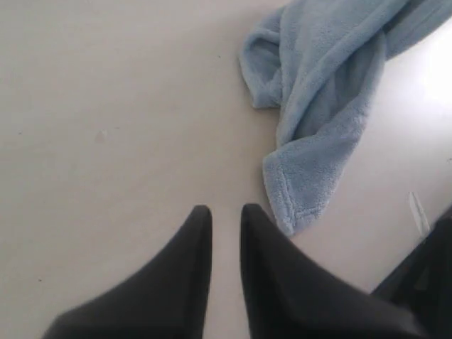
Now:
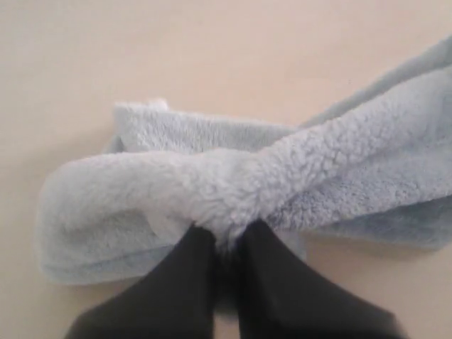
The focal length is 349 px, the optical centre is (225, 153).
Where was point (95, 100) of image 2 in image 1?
out of view
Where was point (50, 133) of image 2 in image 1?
out of view
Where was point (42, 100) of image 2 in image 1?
out of view
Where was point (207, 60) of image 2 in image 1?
[96, 14]
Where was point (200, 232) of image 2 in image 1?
on the gripper
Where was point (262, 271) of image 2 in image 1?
on the gripper
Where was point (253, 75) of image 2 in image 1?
[139, 36]
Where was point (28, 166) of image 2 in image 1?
out of view
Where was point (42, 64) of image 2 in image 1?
out of view
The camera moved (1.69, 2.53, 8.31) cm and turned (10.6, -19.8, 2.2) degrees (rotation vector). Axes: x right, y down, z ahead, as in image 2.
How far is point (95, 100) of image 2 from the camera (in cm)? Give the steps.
In image 1: out of view, so can't triangulate
Depth by eye ≈ 35.8 cm
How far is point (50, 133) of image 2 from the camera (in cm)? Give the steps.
In image 1: out of view, so can't triangulate
Depth by eye ≈ 33.5 cm
